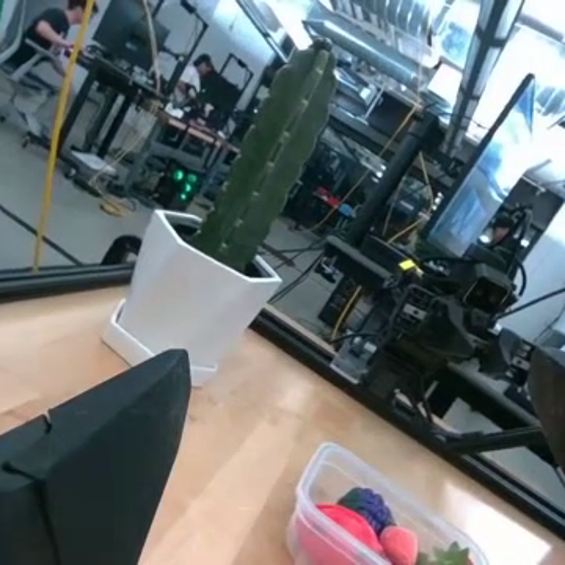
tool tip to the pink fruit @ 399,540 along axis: 8.1 in
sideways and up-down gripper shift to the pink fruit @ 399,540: right by 2.1 in, then down by 10.4 in
